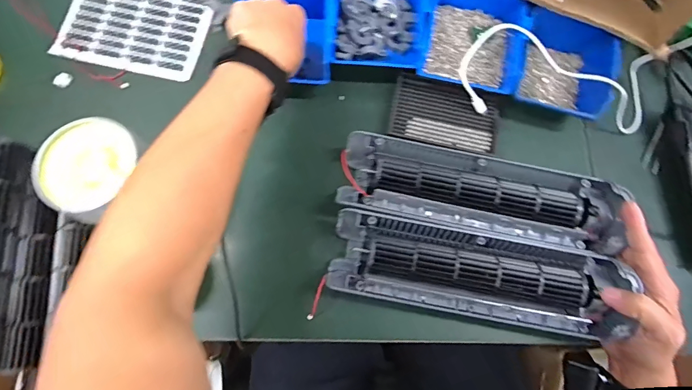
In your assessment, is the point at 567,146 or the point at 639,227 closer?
the point at 639,227

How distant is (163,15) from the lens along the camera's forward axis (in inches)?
21.10

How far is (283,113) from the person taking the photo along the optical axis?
1.645ft

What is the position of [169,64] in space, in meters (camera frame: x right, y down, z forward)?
(-0.235, -0.173, 0.516)

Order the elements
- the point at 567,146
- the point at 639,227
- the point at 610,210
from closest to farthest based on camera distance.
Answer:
the point at 639,227
the point at 610,210
the point at 567,146

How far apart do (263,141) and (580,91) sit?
0.43 meters

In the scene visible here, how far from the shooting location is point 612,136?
51.5 cm

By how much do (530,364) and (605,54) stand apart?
520 millimetres

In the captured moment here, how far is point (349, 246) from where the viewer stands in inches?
18.06

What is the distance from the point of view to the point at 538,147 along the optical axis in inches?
19.96

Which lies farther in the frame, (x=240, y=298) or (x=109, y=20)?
(x=109, y=20)

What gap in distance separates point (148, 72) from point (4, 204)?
0.737ft

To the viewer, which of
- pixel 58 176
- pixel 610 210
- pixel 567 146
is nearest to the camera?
pixel 58 176

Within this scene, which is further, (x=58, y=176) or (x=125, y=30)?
(x=125, y=30)

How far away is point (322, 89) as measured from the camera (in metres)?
0.51

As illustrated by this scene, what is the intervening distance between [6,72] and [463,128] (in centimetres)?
59.8

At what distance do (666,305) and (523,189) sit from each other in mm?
171

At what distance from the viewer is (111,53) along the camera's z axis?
52.0cm

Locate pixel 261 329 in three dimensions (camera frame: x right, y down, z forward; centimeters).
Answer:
(-9.6, 15.3, 44.2)

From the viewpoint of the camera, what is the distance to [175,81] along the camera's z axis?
50.7 cm

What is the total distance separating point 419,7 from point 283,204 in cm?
29.8

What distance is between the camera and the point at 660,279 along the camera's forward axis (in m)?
0.38

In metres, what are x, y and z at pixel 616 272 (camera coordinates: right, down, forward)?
(0.283, 0.081, 0.404)
